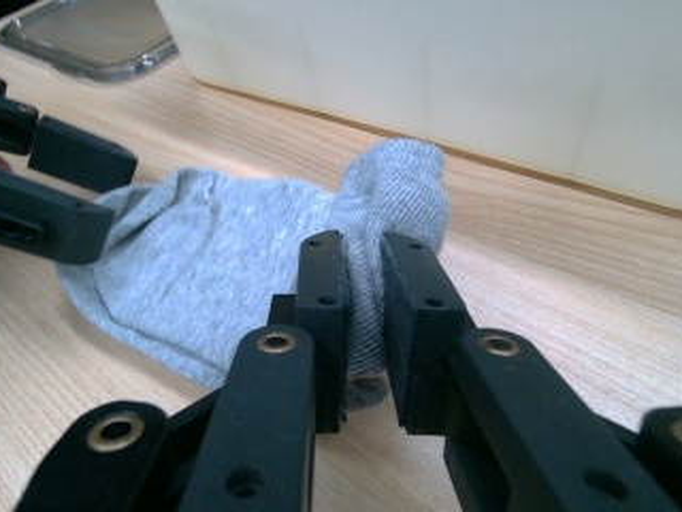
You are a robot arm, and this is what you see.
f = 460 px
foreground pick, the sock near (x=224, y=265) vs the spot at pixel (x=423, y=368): the spot at pixel (x=423, y=368)
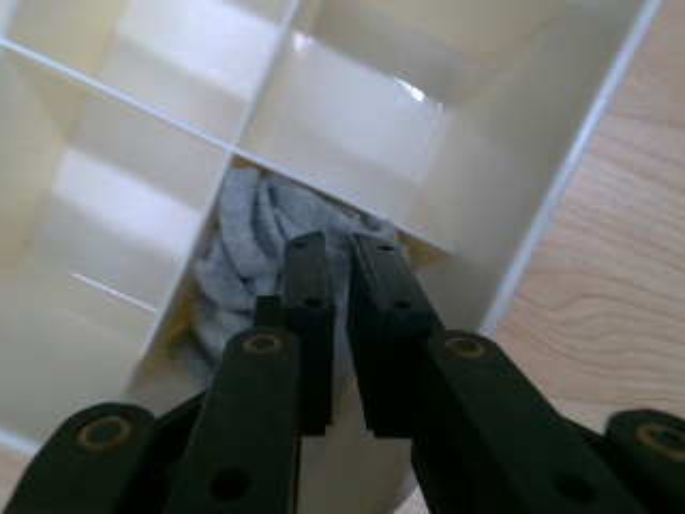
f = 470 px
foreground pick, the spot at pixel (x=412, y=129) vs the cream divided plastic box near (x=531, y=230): the cream divided plastic box near (x=531, y=230)
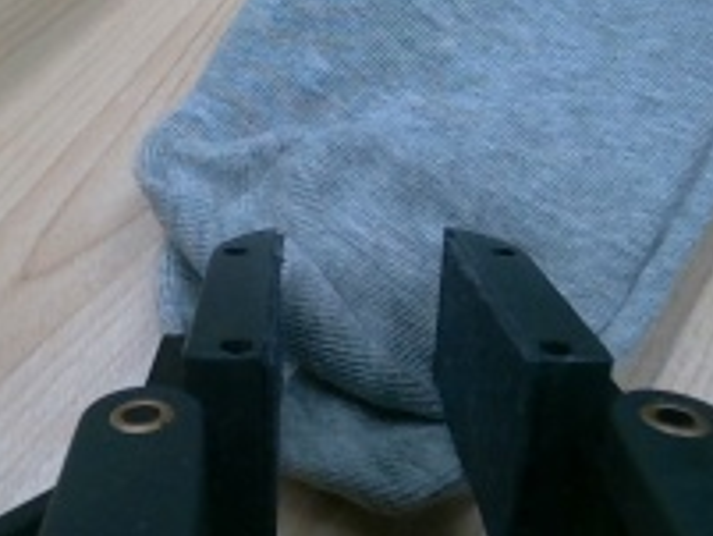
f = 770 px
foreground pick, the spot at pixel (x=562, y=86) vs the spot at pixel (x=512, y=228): the spot at pixel (x=512, y=228)
